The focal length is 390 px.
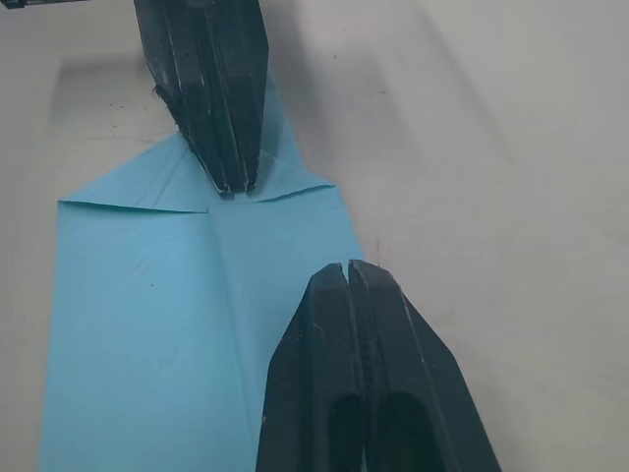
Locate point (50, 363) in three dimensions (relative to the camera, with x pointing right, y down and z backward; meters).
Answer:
(-0.065, 0.032, -0.093)

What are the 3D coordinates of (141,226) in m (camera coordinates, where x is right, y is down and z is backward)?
(-0.050, -0.002, -0.111)

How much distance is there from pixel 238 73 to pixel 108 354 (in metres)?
0.080

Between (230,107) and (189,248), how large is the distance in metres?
0.041

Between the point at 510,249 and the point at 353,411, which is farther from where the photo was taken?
the point at 510,249

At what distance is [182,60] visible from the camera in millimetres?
103

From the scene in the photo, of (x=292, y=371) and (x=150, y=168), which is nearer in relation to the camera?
(x=292, y=371)

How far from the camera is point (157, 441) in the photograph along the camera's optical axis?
0.276 ft

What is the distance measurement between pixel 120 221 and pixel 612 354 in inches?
5.58

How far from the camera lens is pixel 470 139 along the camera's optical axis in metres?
0.138

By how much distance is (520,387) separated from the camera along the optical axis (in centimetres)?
9.7

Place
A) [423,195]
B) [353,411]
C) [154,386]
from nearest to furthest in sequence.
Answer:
[353,411] < [154,386] < [423,195]

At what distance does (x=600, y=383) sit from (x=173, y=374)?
108 millimetres

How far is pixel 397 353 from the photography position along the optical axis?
0.204 feet

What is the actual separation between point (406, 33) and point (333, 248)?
11.2 centimetres

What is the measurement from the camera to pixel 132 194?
116mm

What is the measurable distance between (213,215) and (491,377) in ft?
0.285

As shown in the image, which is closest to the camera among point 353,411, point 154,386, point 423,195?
point 353,411

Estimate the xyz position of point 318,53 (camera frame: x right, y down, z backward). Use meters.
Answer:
(0.001, -0.074, -0.157)

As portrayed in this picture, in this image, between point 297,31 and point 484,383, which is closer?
point 484,383

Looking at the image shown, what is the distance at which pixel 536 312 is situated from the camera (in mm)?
107

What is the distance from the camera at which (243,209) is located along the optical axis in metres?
0.114

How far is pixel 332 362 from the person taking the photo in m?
0.061
